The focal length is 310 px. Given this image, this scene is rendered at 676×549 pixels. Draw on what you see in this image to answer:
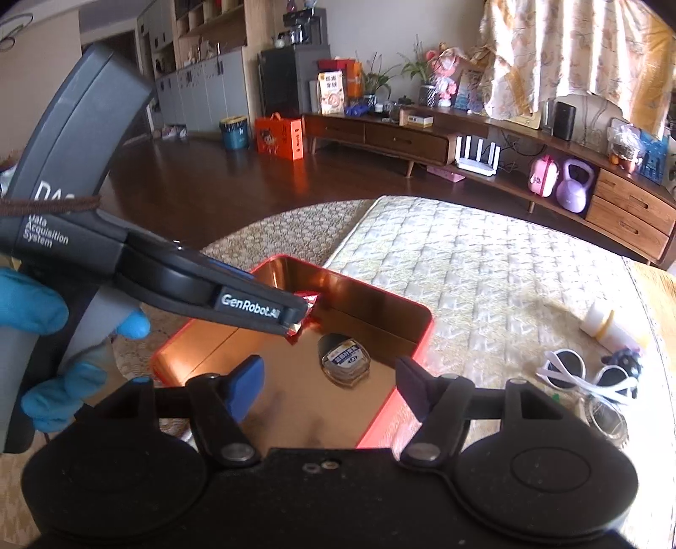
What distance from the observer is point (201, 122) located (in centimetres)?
306.0

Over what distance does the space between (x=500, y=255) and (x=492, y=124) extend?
4.433 feet

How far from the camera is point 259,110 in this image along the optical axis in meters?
2.45

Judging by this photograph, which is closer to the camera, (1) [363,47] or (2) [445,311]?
(2) [445,311]

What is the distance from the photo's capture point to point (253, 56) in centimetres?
214.6

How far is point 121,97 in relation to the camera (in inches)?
2.85

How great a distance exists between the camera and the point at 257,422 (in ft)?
0.82

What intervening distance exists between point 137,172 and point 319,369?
3262 millimetres

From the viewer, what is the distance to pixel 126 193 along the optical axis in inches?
85.45

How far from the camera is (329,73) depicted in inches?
72.56

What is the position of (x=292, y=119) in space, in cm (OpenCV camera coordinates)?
(-28.6, -122.6, 204.6)

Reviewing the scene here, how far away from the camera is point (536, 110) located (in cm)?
121.4

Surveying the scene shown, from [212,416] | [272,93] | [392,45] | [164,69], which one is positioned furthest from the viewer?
[164,69]

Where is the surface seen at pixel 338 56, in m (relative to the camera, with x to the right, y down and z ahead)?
(0.048, -1.780, 1.938)

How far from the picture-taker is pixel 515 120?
1347 mm

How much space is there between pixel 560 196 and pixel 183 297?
1.72 meters

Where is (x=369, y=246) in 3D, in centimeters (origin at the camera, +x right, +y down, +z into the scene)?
(5.3, -5.9, 44.3)

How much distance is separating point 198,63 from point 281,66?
145.2 cm

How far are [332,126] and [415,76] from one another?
2.207 ft

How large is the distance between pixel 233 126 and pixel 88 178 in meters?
2.86

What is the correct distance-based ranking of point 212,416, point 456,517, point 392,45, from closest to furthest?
point 456,517 → point 212,416 → point 392,45

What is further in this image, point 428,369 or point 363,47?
point 363,47

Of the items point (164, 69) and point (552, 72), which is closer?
point (552, 72)
